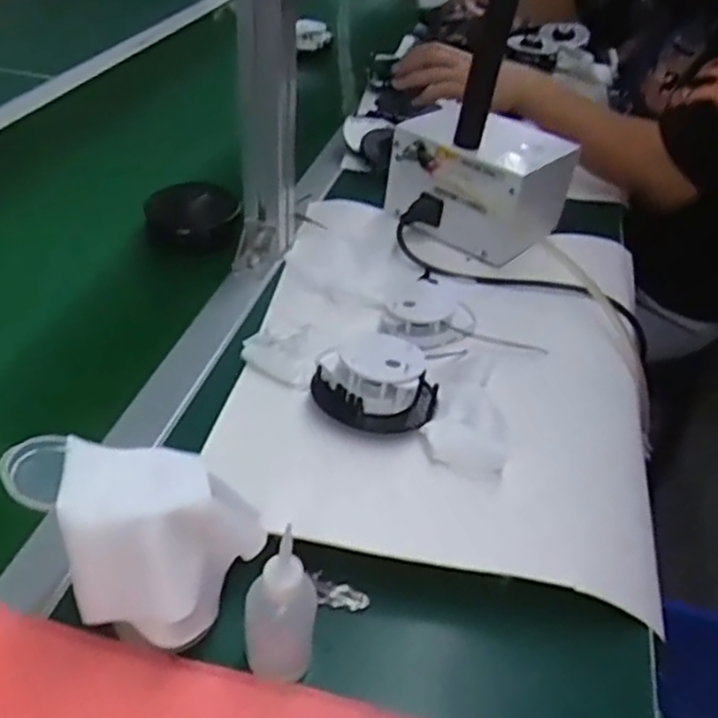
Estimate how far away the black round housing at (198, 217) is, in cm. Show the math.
Endpoints: (143, 210), (241, 210)
Actual size: about 10.3 cm
Size in the image = 241 - 143 = 98 px
Focal length: about 710 px
Depth = focal length * actual size / size in the image = 710 * 10.3 / 98 = 74.6 cm
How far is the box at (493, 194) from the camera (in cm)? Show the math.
Endpoints: (391, 154), (563, 210)
Actual size: about 19.7 cm
Size in the image = sqrt((563 - 391)^2 + (210 - 154)^2) = 181 px
Depth = focal length * actual size / size in the image = 710 * 19.7 / 181 = 77.3 cm
